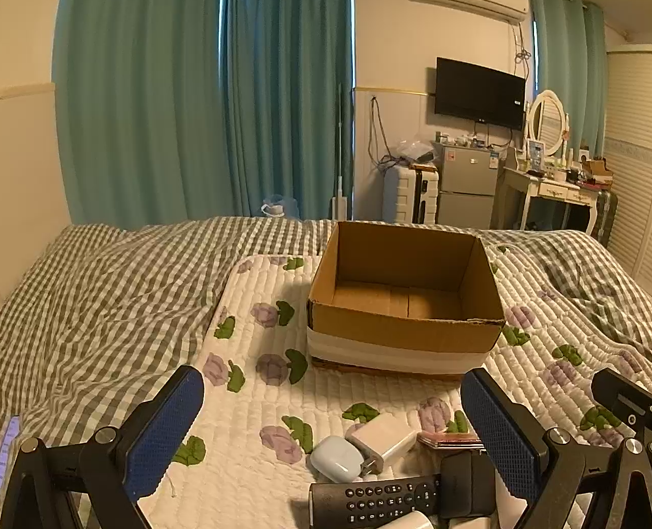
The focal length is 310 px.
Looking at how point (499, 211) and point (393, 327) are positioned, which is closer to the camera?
point (393, 327)

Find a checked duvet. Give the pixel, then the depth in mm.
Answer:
[105, 299], 371 mm

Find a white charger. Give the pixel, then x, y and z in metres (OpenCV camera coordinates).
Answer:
(382, 438), at (0.054, 0.168, 0.266)

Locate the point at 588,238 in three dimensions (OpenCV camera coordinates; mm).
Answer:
(505, -58, 444)

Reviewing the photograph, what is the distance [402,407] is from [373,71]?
7.257 feet

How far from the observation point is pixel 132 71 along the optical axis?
0.947 metres

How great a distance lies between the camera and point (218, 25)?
1636 millimetres

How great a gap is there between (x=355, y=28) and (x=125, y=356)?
236.5 centimetres

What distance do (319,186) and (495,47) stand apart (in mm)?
1808

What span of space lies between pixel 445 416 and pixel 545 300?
0.257 meters

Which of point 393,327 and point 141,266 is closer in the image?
point 393,327

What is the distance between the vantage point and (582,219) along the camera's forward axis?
73.23 inches

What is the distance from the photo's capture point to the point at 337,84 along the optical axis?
199.6 centimetres

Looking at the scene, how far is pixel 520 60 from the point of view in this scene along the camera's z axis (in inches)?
66.63

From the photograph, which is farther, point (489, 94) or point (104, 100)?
point (489, 94)

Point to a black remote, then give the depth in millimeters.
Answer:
(374, 502), 199 millimeters

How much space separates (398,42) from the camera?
1773mm

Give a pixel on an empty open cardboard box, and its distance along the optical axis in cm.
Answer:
[405,299], 48.1 cm

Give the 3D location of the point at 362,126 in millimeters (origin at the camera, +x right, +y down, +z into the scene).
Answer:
(258, -988, 2078)

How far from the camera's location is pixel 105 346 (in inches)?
11.58

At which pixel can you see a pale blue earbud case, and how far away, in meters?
(336, 459), 0.243 meters

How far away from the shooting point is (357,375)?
377mm
